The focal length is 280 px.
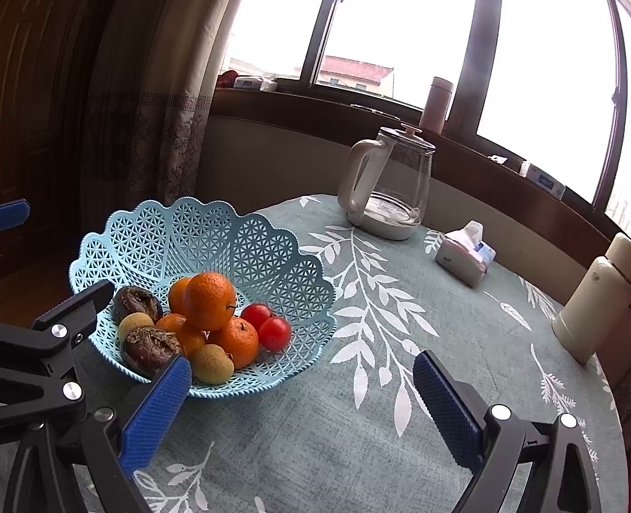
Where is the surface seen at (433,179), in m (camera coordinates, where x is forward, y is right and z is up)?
(0.675, 0.312, 0.208)

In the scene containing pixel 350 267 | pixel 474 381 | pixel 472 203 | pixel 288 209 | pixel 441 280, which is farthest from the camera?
pixel 472 203

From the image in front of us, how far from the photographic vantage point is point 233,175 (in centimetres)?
93.8

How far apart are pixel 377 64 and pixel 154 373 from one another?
994 mm

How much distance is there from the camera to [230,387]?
0.523 feet

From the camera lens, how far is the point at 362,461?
154mm

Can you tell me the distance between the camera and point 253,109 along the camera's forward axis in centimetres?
82.3

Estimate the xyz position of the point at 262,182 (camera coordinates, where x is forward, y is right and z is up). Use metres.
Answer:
(0.895, -0.174, 0.247)

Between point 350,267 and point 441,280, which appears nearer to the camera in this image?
point 350,267

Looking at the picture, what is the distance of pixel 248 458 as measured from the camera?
139 mm

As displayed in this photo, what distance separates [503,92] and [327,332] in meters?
0.918

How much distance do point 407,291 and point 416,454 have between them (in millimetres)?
223

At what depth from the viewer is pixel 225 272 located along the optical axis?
283 mm

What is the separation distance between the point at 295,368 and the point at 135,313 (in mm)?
120

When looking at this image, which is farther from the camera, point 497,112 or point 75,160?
point 75,160

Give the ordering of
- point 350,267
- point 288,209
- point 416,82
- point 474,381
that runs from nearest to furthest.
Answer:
point 474,381
point 350,267
point 288,209
point 416,82

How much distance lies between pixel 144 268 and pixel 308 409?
0.195 m

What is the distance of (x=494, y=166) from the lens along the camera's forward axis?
0.583 metres

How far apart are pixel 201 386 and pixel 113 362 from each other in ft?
0.204

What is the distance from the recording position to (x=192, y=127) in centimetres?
82.1

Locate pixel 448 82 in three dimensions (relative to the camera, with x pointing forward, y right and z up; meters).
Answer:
(0.574, 0.354, 0.465)

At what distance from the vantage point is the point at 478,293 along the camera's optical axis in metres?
0.413

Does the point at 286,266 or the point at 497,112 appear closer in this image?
the point at 286,266
